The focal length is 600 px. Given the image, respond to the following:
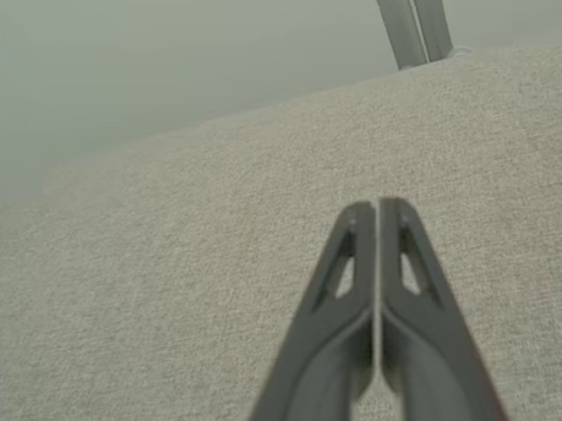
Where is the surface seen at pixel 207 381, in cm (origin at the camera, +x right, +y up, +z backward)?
(-2.9, -6.9, -25.5)

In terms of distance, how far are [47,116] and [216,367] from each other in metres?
0.723

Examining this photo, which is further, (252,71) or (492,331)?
(252,71)

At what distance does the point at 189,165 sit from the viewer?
424mm

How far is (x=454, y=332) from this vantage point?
7.5cm

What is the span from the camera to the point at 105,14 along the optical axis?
2.523ft

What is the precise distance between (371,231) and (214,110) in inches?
29.34

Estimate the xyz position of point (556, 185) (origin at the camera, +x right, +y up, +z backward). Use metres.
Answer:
(0.124, 0.011, -0.259)

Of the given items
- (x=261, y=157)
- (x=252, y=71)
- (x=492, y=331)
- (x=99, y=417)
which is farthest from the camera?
(x=252, y=71)

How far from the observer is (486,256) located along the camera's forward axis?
0.798 ft

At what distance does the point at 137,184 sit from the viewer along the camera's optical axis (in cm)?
43.2

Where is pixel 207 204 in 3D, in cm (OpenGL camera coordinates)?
(-4.2, 0.4, -36.5)

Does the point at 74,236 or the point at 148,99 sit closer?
the point at 74,236

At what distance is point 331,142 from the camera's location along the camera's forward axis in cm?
36.9

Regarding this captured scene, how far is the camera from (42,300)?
35.3 cm

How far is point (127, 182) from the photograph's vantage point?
43.9 cm

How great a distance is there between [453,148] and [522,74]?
89 mm

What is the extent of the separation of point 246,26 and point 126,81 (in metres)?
0.189

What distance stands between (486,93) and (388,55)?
39.8 centimetres

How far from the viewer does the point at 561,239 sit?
23.5 centimetres

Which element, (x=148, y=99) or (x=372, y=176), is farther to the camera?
(x=148, y=99)

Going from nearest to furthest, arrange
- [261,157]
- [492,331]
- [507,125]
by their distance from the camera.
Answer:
[492,331], [507,125], [261,157]

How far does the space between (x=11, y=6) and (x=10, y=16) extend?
0.56 inches
